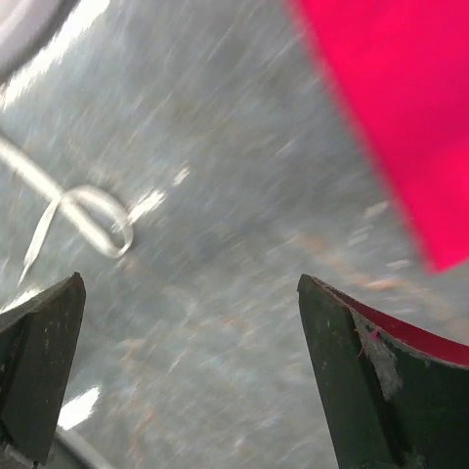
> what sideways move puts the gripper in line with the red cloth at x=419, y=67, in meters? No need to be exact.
0.13 right
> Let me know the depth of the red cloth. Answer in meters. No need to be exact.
0.22
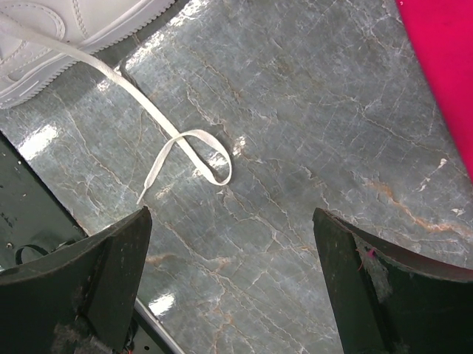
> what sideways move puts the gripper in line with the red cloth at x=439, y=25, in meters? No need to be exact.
0.14 right
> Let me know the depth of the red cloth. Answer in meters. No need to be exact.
0.20
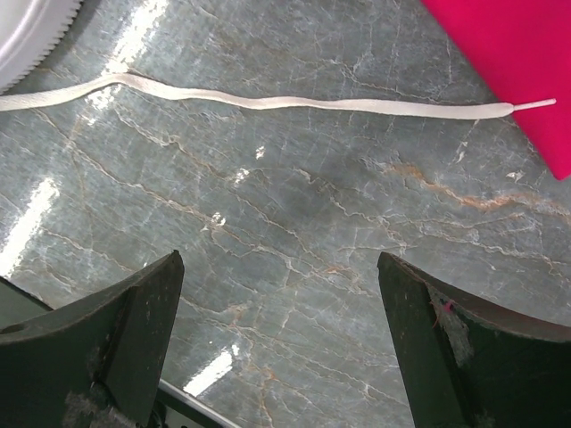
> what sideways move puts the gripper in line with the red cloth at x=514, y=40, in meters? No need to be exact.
0.12 right
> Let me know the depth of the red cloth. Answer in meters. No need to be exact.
0.18
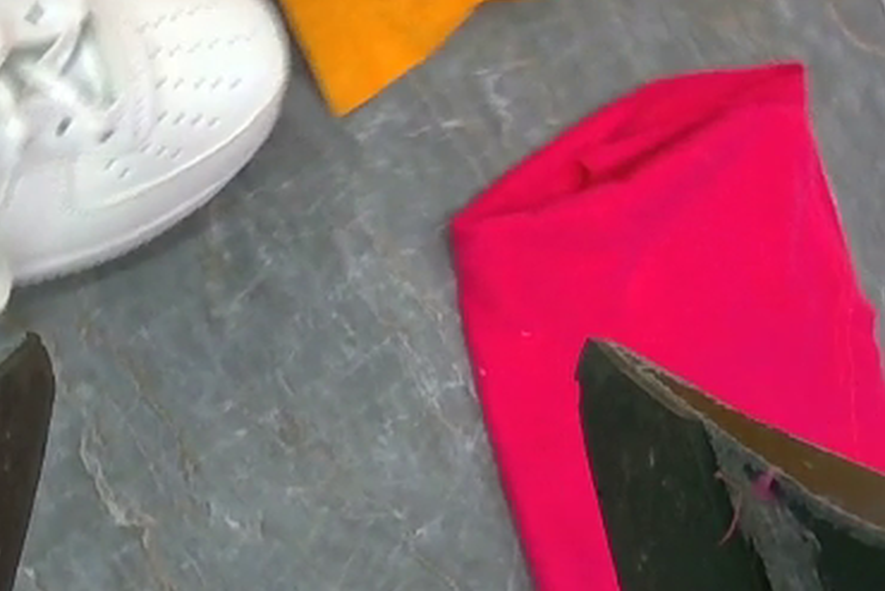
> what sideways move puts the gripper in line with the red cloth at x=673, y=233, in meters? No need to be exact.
0.17 right
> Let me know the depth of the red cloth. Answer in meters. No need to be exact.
0.45
